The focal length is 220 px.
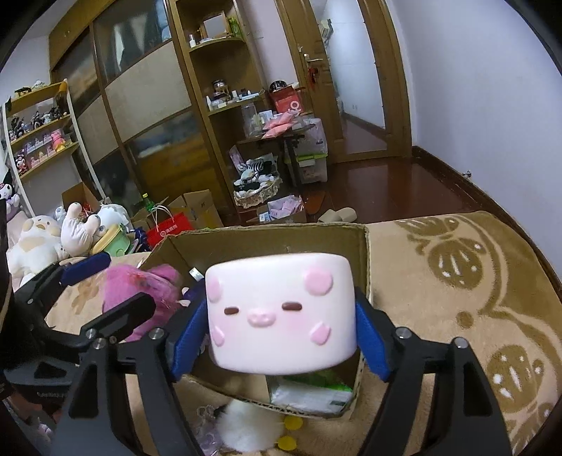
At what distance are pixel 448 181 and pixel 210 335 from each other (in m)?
1.722

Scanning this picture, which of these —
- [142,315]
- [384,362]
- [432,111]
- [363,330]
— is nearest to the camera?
[384,362]

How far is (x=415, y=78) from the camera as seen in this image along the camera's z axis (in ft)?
3.841

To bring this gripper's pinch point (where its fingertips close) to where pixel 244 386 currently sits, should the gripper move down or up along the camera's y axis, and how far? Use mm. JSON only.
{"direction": "down", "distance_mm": 123}

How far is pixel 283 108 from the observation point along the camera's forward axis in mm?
1389

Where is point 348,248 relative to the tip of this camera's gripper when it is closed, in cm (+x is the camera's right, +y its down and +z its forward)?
(5.9, -2.3, 5.7)

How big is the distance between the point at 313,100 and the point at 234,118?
2.244 feet

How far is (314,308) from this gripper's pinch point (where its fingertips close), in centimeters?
5.0

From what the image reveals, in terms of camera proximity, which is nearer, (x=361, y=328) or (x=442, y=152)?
(x=361, y=328)

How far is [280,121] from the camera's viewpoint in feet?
3.110

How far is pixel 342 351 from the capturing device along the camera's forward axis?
0.080 meters

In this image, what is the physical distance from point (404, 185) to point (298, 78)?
3.725 ft

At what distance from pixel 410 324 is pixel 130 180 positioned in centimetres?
194.2

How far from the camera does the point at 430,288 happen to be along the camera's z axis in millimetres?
208

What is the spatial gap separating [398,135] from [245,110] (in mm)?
1364

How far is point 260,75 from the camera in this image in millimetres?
1140

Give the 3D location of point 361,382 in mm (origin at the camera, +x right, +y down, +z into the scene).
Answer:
(76, 139, 156)

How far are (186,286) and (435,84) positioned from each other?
5.916 ft

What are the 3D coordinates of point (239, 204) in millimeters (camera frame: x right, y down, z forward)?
(-238, -170, 1260)

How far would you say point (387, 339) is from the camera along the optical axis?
0.069m

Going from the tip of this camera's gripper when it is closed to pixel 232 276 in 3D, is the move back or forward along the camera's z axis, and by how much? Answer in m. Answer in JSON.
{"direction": "back", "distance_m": 0.040}

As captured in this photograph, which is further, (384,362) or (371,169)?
(371,169)

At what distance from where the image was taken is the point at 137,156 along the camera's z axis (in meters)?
1.288

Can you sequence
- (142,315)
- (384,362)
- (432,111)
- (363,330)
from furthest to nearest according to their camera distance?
(432,111) > (142,315) > (363,330) > (384,362)

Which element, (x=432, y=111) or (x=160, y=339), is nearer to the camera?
(x=160, y=339)

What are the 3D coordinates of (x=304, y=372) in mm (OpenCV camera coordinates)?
(10, 57, 75)

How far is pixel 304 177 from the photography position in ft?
4.848
